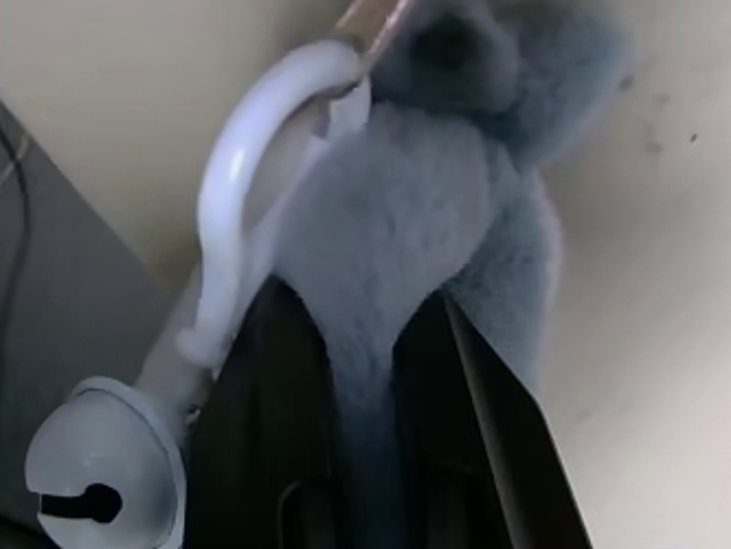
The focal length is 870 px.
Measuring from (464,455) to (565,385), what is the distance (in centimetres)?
11.8

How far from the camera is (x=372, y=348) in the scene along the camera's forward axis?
0.111 meters

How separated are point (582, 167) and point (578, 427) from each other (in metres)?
0.078

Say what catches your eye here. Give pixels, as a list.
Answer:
- grey tag (462, 198)

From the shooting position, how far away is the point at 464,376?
4.08 inches

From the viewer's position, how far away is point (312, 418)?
0.096 metres

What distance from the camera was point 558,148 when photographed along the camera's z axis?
15.4 cm

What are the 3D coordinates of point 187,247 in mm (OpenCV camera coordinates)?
(-32, -5, 156)

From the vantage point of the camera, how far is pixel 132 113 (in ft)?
0.451

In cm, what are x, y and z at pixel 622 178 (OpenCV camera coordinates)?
(4.9, -1.8, 16.6)

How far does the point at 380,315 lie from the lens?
113 millimetres

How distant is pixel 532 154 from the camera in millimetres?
150

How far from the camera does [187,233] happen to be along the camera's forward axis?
155 millimetres
